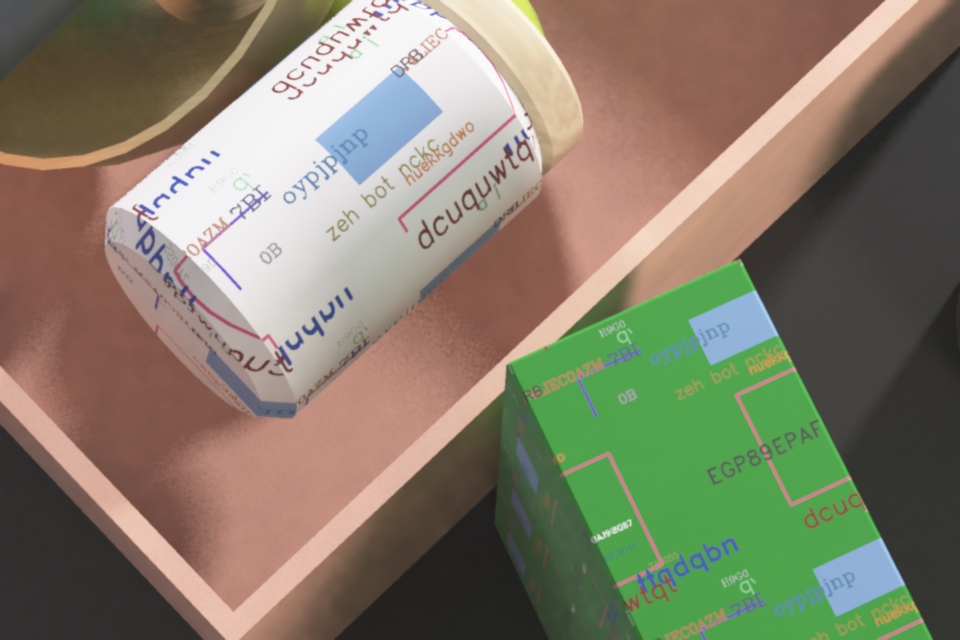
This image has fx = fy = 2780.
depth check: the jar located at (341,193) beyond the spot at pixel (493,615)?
No.
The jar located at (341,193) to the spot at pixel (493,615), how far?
0.170 m.
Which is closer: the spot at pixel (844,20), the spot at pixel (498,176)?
The spot at pixel (498,176).
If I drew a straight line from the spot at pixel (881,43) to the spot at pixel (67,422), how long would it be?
0.259 m.
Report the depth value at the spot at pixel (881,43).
0.723 m.
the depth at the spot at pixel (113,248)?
0.692 m.
